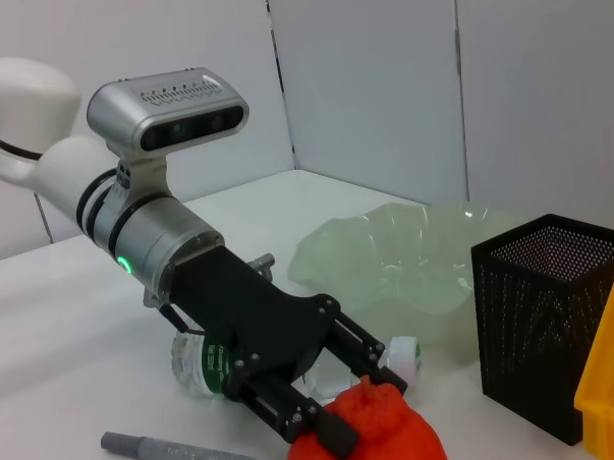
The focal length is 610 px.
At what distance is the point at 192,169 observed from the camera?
37.86 inches

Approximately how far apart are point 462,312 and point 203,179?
1.973 ft

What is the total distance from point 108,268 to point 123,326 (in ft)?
0.563

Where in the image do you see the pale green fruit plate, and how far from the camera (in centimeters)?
(394, 262), 61.6 centimeters

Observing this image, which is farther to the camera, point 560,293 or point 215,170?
point 215,170

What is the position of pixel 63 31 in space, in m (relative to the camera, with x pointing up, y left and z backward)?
(0.262, 0.320, -0.823)

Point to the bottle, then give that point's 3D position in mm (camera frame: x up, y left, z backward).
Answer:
(206,363), at (-96, 72, -442)

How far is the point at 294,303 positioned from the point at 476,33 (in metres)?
0.404

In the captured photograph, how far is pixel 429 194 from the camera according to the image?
2.543ft

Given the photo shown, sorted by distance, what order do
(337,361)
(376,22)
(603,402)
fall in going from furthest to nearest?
1. (376,22)
2. (337,361)
3. (603,402)

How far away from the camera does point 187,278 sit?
370 mm

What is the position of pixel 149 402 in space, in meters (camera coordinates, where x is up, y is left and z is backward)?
(-0.133, 0.122, -0.479)

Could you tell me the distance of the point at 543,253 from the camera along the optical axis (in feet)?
1.360

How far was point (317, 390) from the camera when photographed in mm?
425

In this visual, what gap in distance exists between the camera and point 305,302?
35.6 centimetres

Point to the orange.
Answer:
[384, 449]

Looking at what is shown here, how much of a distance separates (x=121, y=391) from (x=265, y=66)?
617 millimetres

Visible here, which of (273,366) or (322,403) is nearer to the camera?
(273,366)

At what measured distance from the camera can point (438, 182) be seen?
0.754 metres

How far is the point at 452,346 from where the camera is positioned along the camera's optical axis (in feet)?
1.585
